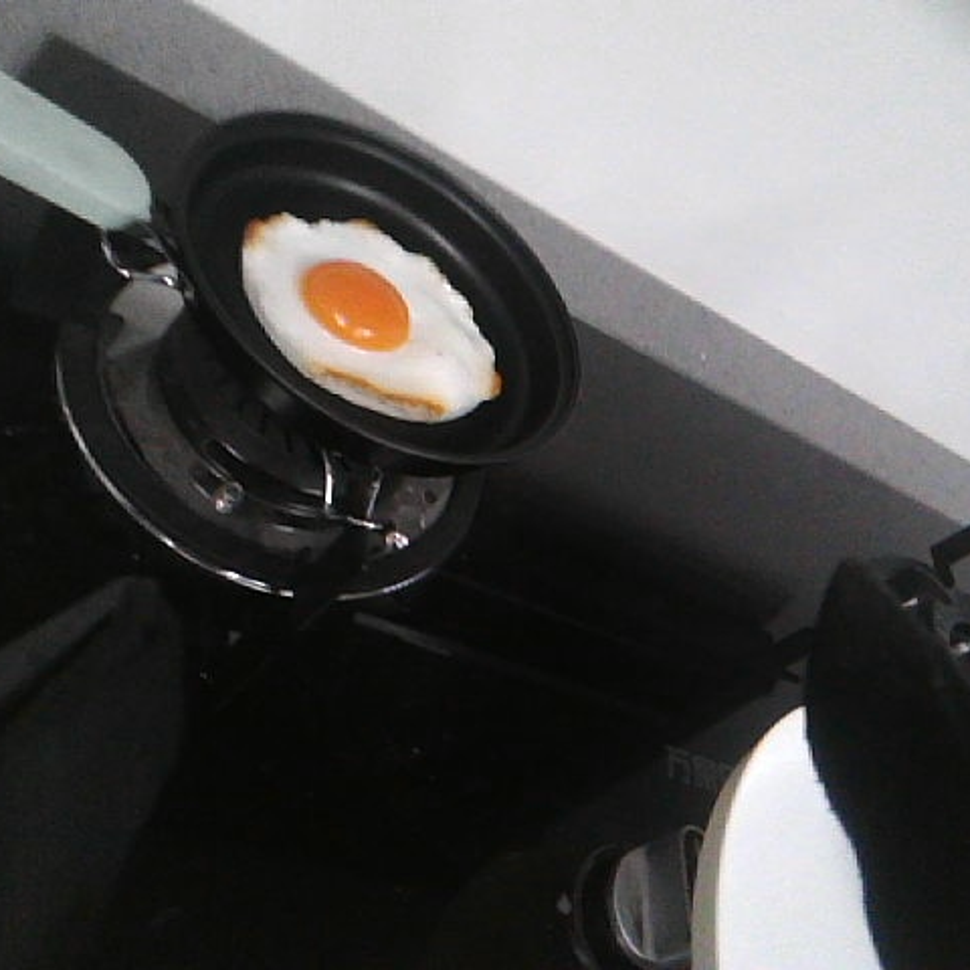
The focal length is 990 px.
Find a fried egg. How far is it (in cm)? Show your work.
Location: (358, 312)
Edge pixels: (244, 242), (494, 396)
Span in pixels = sqrt((494 - 244)^2 + (396 - 242)^2) = 294 px
Physical span: about 10.4 cm
Depth = focal length * physical span / span in pixels = 990 * 10.4 / 294 = 35.0 cm
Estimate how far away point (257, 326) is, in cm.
32.7
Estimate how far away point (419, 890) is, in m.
0.323
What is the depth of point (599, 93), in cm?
59.5
